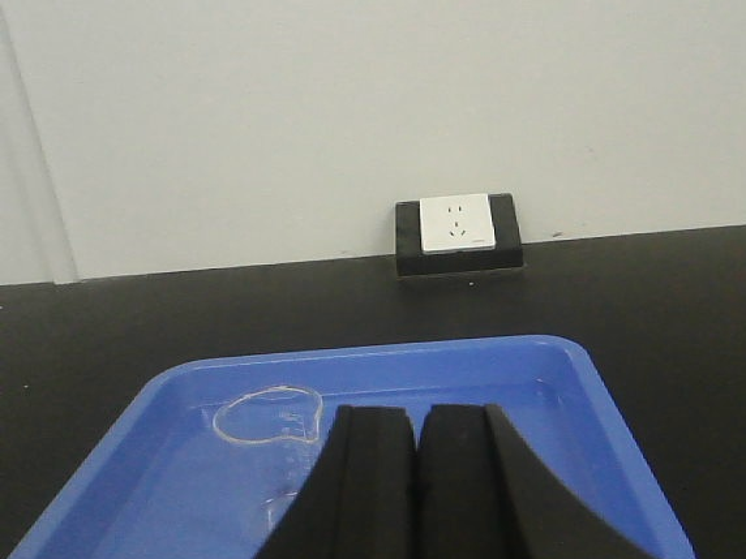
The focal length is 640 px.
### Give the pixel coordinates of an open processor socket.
This photo doesn't show any open processor socket.

